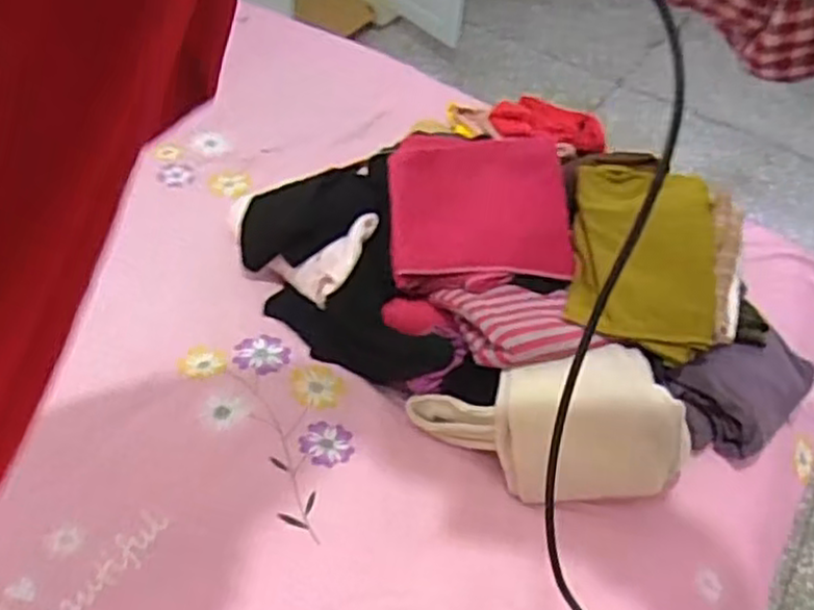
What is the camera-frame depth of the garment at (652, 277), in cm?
95.3
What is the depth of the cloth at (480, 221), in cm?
98.4
